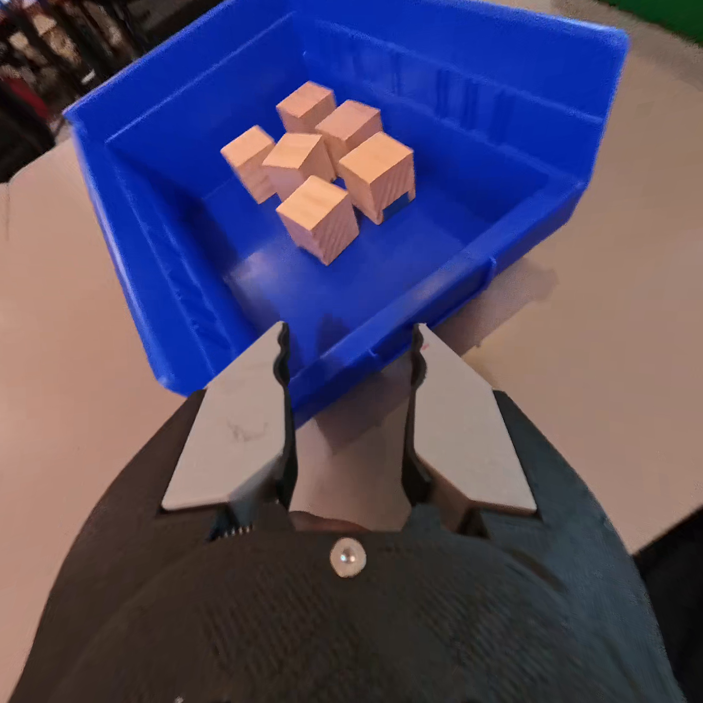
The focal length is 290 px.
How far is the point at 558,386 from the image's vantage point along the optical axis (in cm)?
16.3

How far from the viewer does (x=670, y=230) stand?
180 millimetres

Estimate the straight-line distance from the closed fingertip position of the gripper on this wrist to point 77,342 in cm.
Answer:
28.4

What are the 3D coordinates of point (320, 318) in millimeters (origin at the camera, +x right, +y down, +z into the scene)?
(-22, -24, 214)

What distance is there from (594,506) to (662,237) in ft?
0.685

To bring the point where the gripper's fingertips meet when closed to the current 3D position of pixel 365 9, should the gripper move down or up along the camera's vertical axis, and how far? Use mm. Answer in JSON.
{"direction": "up", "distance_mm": 207}

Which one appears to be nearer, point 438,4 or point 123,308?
point 438,4

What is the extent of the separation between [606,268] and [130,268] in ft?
0.882

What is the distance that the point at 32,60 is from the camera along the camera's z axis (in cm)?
273.8

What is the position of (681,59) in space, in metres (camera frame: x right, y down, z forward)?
(0.255, -0.226, 0.228)

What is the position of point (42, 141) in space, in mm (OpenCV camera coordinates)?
(-1505, -1022, 1437)

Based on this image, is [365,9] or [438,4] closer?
[438,4]

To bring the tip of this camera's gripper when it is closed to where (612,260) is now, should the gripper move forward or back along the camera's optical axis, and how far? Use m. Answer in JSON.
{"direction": "forward", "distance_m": 0.029}

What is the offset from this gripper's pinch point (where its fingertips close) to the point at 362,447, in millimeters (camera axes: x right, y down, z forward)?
(7, 72, 24)

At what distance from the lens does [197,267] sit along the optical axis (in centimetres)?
21.8

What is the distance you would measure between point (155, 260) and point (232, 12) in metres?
0.216

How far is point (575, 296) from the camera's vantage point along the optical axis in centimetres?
17.9

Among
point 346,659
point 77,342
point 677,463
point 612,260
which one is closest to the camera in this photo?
point 346,659

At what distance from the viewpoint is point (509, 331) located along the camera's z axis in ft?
0.594

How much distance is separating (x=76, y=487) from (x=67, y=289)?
0.710ft

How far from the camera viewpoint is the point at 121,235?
16.2 cm

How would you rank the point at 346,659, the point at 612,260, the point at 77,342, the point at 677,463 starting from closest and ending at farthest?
the point at 346,659
the point at 677,463
the point at 612,260
the point at 77,342

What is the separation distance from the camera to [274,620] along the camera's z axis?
43 mm

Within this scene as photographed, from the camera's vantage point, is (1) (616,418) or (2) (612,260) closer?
(1) (616,418)

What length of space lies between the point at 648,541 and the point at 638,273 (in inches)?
5.64

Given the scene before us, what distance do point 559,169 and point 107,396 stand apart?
34.4 cm

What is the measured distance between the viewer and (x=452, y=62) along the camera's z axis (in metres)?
0.167
